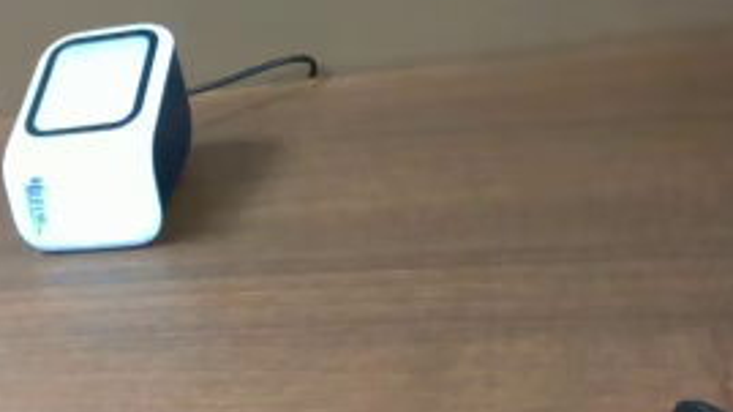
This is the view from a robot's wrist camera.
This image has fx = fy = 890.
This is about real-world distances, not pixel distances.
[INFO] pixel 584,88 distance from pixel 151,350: 30.6 centimeters
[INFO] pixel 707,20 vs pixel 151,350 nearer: pixel 151,350
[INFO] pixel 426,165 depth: 50.8 centimeters
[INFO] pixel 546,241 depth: 43.4 centimeters
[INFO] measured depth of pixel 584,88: 55.4 centimeters
